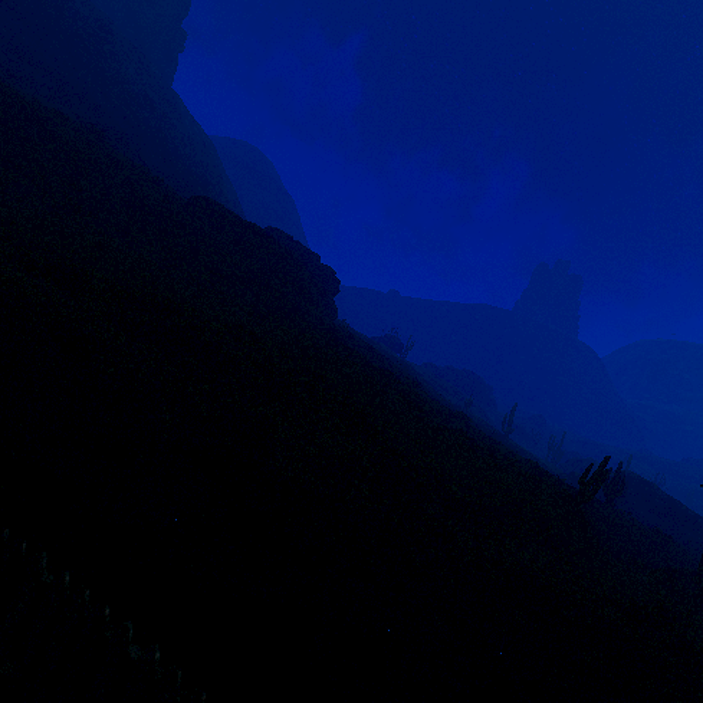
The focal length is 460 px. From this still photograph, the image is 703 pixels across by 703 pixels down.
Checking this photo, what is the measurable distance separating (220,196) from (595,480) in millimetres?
51884

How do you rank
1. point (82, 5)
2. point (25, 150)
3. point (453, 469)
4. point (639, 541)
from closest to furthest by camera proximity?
point (453, 469), point (25, 150), point (639, 541), point (82, 5)

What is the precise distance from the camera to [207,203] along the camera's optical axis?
1458 inches

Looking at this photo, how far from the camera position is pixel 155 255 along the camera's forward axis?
2555 centimetres

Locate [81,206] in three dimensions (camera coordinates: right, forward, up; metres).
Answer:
(-14.24, 23.65, 7.67)

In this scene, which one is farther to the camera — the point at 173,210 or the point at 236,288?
the point at 173,210

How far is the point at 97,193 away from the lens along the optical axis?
24949mm

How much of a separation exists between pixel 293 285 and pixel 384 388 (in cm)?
1589

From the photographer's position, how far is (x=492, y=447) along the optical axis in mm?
29181

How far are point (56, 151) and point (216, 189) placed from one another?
33.8 metres

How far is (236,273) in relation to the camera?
2824cm

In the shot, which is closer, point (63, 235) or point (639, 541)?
point (63, 235)

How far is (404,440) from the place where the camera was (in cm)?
1857

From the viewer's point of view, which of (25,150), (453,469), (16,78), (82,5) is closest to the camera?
(453,469)

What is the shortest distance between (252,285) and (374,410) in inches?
501

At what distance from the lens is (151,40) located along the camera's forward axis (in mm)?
58016

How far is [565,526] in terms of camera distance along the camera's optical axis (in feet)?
61.2

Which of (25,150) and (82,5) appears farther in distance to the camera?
(82,5)

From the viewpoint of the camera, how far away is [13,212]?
18.9m

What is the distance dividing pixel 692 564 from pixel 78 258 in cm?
4074

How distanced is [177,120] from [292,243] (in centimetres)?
2449

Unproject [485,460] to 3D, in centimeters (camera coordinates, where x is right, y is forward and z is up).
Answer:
(616, 2167, -502)

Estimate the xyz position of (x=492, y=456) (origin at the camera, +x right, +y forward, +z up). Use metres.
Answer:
(7.23, 24.11, -5.36)
